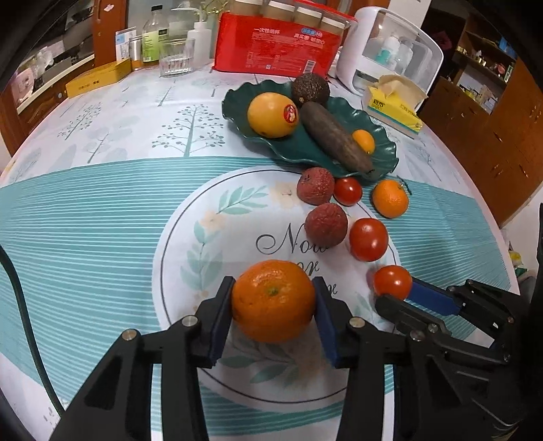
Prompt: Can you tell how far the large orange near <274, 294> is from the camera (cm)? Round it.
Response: 9 centimetres.

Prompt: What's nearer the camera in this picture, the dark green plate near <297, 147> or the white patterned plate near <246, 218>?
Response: The white patterned plate.

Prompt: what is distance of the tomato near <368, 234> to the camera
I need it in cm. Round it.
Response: 14 centimetres.

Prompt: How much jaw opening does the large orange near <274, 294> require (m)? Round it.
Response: 0.04 metres.

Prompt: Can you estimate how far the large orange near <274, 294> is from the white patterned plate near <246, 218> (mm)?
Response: 82 millimetres.

